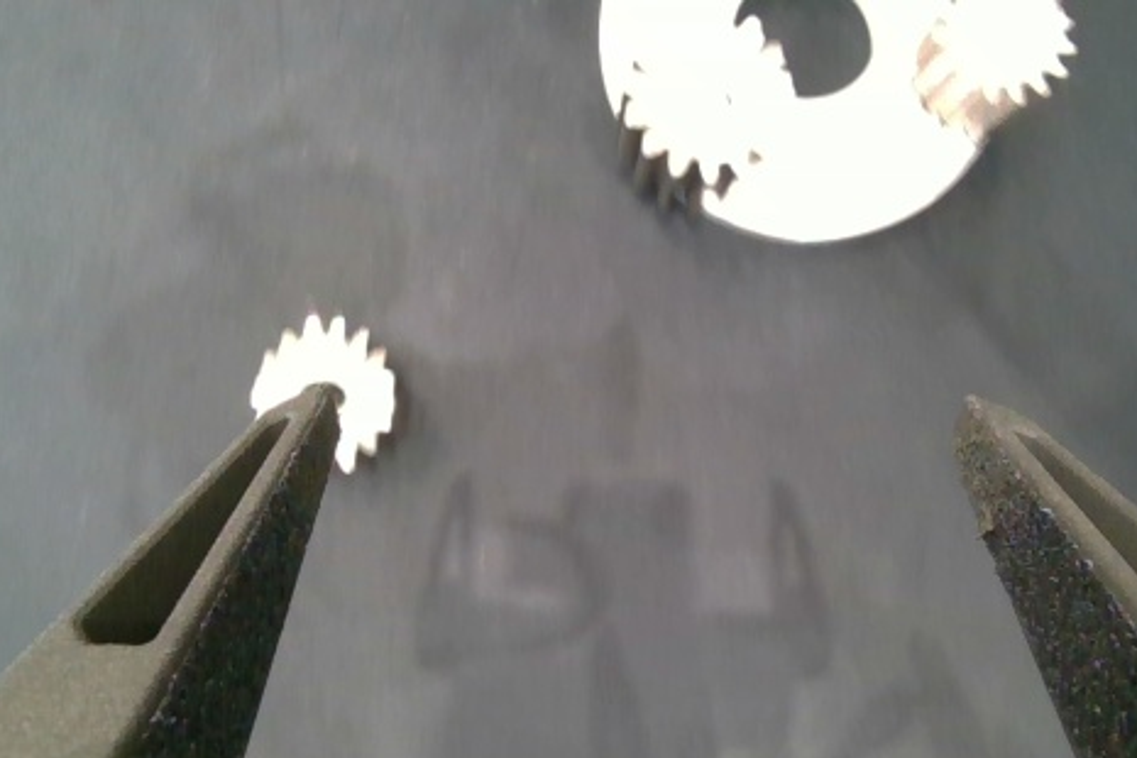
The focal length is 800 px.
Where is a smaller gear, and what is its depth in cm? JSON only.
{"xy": [702, 86], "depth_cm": 25.1}
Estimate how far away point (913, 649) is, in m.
0.265
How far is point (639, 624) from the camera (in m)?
0.262
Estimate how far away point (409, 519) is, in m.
0.261
